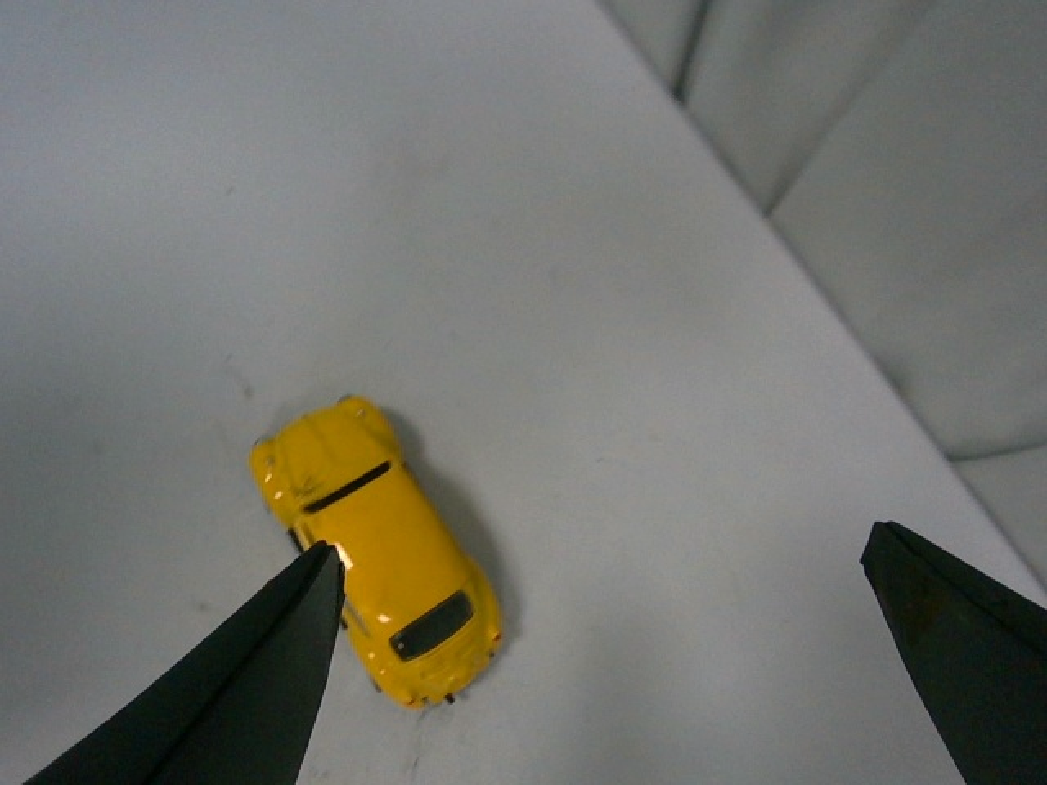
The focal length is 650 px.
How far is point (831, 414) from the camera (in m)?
0.31
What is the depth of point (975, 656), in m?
0.08
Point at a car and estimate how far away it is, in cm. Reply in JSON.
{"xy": [336, 481], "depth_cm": 22.9}
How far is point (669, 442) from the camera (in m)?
0.29
